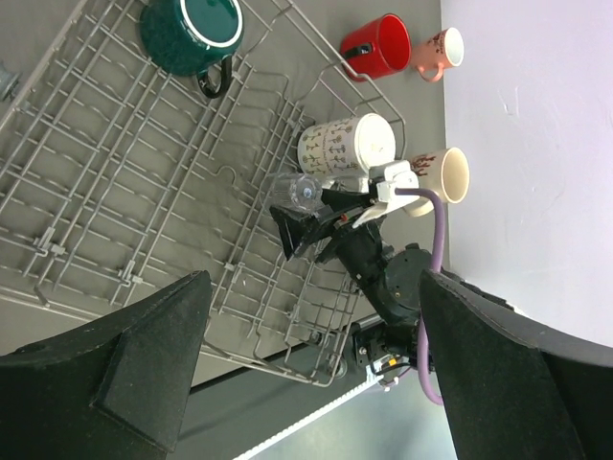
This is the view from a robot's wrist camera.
- Suppose the dark teal mug was the goal and the gripper had been traveling to the right as the camera sees it. Has it overshot or stopped short?
- Overshot
- Sorting the image centre and the dark teal mug by x descending, which comes first, the object or the centre?
- The centre
- If this photo were placed immediately to the right of another photo, would the dish rack @ (132, 189) be closer to the join than to this photo's outer edge?
- Yes
